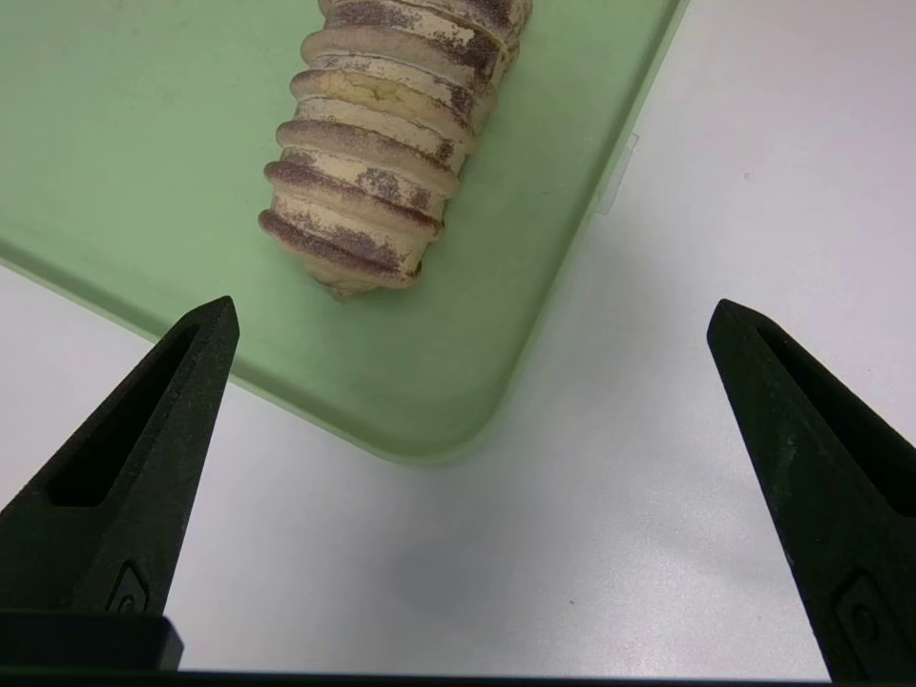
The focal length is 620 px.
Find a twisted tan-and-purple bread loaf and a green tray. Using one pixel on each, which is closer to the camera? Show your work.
Twisted tan-and-purple bread loaf: pixel (409, 58), depth ≈ 19.2 cm
Green tray: pixel (53, 125), depth ≈ 26.5 cm
Compare the depths: 19.2 < 26.5
Closer: twisted tan-and-purple bread loaf
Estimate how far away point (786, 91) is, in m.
0.210
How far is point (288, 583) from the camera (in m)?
0.230
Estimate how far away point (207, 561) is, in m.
0.237
